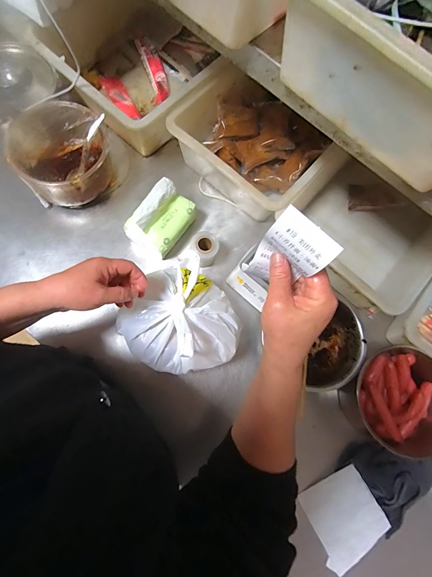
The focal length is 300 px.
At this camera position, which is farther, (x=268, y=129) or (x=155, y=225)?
(x=268, y=129)

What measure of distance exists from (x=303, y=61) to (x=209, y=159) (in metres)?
0.248

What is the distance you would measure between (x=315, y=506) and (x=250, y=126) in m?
0.732

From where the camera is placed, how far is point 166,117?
22.10 inches

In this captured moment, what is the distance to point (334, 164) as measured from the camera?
65.6cm

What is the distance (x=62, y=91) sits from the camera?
1.840 feet

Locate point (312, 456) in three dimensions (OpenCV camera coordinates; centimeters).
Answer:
(18.3, 32.0, 56.8)

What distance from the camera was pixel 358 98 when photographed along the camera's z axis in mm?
322

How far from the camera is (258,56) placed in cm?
39.3

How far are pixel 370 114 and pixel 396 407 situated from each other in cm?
47.3

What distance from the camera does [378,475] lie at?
50.8cm

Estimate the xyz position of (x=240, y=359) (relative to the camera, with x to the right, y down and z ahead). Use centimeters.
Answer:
(4.6, 13.6, 57.5)

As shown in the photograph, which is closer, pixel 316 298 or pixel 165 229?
pixel 316 298

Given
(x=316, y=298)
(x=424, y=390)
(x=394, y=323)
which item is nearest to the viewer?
(x=316, y=298)

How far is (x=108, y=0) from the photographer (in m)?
0.663

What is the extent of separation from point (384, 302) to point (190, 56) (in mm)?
720

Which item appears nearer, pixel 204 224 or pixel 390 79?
pixel 390 79

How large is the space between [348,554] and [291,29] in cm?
72.8

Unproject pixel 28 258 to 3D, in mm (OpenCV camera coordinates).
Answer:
(-371, -59, 591)

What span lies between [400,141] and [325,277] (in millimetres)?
176

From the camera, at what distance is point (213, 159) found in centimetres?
55.2

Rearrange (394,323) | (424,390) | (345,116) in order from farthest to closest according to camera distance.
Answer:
(394,323) → (424,390) → (345,116)

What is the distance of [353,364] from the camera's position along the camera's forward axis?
53.2 centimetres
